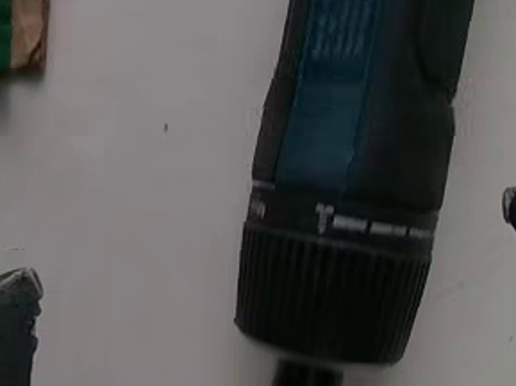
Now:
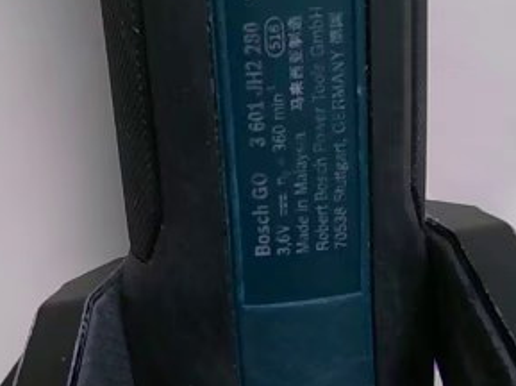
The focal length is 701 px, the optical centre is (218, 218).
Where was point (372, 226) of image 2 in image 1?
moved
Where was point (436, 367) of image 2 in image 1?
on the gripper
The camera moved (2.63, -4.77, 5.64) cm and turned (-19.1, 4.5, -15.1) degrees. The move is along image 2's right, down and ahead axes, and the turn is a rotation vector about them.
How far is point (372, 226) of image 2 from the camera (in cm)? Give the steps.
Match in image 1: it moved, so can't triangulate
Depth by eye: about 7.4 cm
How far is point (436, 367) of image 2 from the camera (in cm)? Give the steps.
Match in image 1: it moves with the camera, so can't triangulate
Depth by eye: about 8.5 cm
